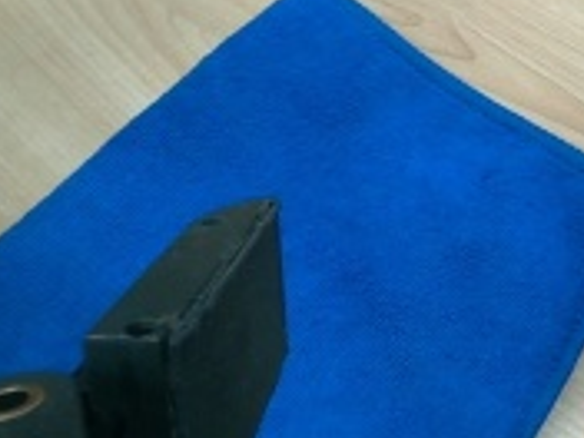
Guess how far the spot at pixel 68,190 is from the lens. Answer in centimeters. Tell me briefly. Approximately 23.9 cm.
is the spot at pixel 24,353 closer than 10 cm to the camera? No
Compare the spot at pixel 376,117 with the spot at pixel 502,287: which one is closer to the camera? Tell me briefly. Closer: the spot at pixel 502,287
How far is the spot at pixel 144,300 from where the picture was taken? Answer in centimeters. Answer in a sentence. It's roughly 7.9 cm from the lens.
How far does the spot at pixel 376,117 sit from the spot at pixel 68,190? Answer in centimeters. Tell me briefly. Roughly 9.7 cm in a straight line.
